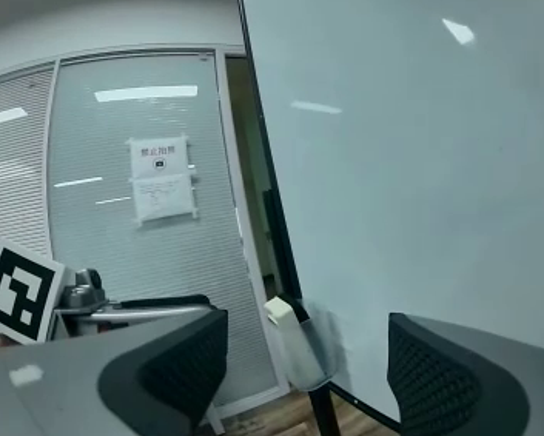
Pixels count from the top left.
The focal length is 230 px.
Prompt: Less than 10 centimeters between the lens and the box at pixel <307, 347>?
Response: No

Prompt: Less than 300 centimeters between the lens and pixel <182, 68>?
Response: Yes

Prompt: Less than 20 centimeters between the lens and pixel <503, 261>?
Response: Yes

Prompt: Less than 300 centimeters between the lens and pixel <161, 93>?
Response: Yes

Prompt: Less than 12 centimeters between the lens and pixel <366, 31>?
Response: No

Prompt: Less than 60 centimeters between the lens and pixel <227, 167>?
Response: No

